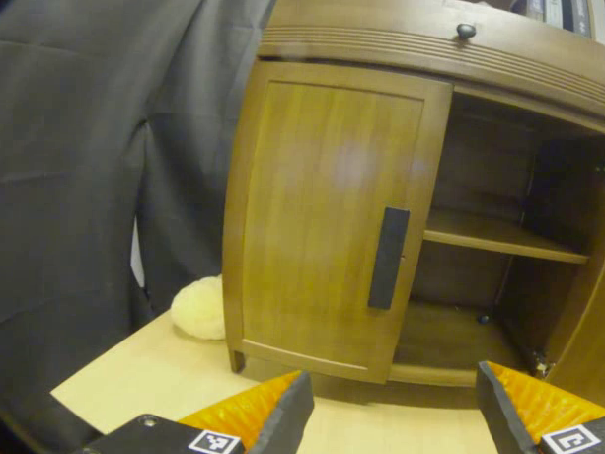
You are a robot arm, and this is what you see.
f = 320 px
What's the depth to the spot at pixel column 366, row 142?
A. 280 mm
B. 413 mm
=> B. 413 mm
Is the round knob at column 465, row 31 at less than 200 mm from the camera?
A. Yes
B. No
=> B. No
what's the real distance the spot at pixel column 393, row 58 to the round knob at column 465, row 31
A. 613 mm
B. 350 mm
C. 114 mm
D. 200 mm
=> C. 114 mm
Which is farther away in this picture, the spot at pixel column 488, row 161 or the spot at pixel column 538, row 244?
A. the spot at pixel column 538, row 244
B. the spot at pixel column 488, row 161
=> B. the spot at pixel column 488, row 161
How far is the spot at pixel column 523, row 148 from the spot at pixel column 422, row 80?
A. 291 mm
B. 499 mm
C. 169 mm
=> B. 499 mm
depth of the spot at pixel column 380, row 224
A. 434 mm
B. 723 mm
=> A. 434 mm
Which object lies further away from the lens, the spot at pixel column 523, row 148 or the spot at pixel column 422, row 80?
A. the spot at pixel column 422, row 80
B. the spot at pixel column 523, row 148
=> B. the spot at pixel column 523, row 148
